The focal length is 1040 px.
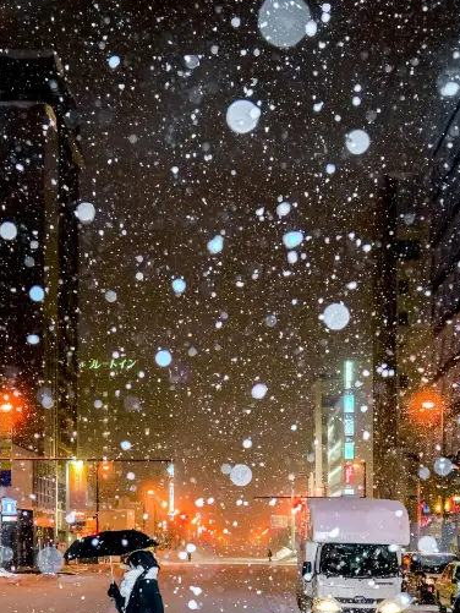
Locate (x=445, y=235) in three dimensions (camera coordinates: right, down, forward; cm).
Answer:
(1632, -531, 7995)

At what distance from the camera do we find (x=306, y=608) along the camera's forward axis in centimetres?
2357

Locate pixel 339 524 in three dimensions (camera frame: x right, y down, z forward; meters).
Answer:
(2.51, 4.98, 23.60)

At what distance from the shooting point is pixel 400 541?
2348 cm

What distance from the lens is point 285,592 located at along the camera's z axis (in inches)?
1720

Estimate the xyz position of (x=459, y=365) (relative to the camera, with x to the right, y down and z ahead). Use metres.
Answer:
(16.00, 4.13, 73.07)

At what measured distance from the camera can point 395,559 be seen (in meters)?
23.3

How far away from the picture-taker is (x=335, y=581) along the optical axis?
22.4m

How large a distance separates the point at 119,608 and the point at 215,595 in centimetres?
3102

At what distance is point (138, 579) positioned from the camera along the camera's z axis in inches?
383

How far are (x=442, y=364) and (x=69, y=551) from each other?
71748 mm

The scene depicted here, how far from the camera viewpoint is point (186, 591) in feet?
141

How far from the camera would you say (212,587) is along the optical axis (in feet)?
155

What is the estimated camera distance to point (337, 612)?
22.0 m
